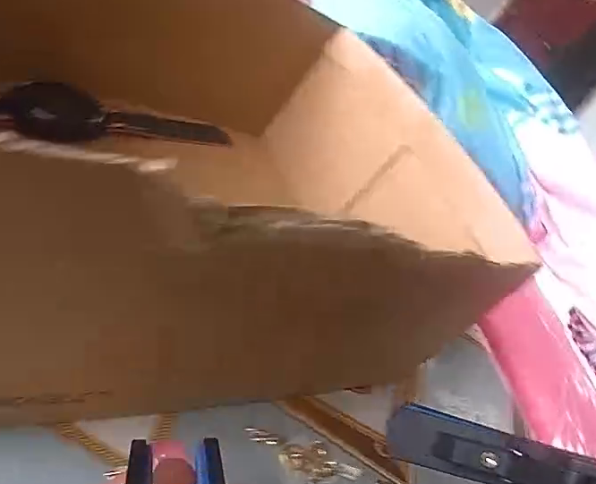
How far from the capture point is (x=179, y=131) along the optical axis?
0.357 metres

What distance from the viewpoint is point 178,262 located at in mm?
118

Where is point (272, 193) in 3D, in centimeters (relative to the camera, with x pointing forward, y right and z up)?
(38.0, -1.7, 3.3)

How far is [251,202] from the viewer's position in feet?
1.160

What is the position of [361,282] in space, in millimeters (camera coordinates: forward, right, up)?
(169, 20, -12)

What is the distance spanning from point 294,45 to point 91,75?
0.460 feet

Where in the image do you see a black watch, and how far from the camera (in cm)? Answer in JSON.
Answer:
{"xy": [49, 110], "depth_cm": 26.5}

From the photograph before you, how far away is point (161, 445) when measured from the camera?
7.60 inches

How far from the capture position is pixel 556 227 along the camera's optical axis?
28.00 inches

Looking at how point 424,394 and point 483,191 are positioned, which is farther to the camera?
point 424,394

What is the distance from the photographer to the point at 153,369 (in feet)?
0.522

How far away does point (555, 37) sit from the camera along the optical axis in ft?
8.476

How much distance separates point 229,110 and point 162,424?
24.9 centimetres

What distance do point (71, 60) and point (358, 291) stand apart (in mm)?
227

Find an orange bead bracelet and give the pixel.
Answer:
(174, 476)

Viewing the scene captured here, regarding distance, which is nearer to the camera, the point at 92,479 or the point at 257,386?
the point at 92,479

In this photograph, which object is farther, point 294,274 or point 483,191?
point 483,191

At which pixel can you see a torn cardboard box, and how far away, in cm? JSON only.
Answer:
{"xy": [81, 298], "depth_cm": 11.2}

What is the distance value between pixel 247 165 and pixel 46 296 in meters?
0.288

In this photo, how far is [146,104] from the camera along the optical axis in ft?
1.140
